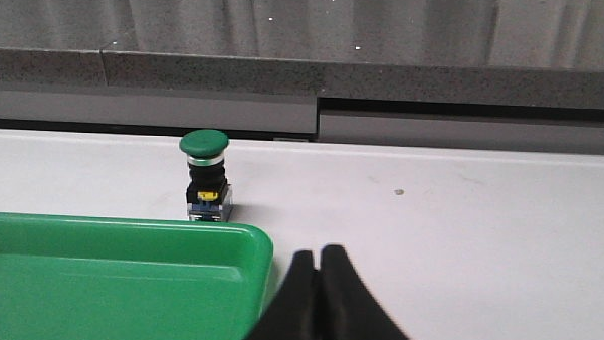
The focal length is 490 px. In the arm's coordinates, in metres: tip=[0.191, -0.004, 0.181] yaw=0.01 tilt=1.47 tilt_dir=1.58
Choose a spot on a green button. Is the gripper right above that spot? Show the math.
Green button: pixel (202, 144)
Going straight down, the gripper lands: below the image
Offset right in the image ≈ -0.090 m
Offset up in the image ≈ 0.257 m
Image right, in the arm's axes = (cos(yaw), sin(yaw)) = (cos(0.01), sin(0.01)) = (1.000, 0.010)
Image up, in the arm's axes = (-sin(yaw), cos(yaw)) = (-0.010, 1.000)
Move = offset right * image right + offset up * image up = -0.090 * (1.000, 0.010) + 0.257 * (-0.010, 1.000) = (-0.093, 0.256) m
New position = tip + move = (0.191, -0.004) + (-0.093, 0.256) = (0.098, 0.252) m
Distance to move = sqrt((-0.093)^2 + 0.256^2) = 0.272 m
Lined up (within 0.02 m)? 0.272 >= 0.02, so no
